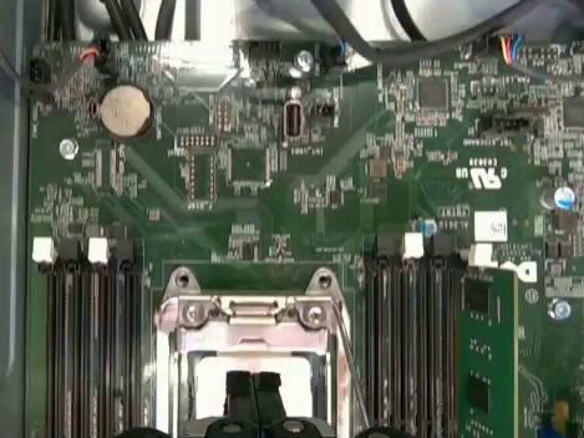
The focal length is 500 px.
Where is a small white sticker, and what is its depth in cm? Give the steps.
Location: (491, 224)
Edges: (475, 226), (507, 226)
Size in the image = 507 - 475 = 32 px
Actual size: about 1.3 cm
Distance = focal length * actual size / size in the image = 500 * 1.3 / 32 = 20.3 cm
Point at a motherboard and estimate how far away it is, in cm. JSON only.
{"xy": [396, 239], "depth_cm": 18.1}
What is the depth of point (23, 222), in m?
0.196
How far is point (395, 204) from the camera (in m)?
0.195
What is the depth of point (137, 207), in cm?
19.7
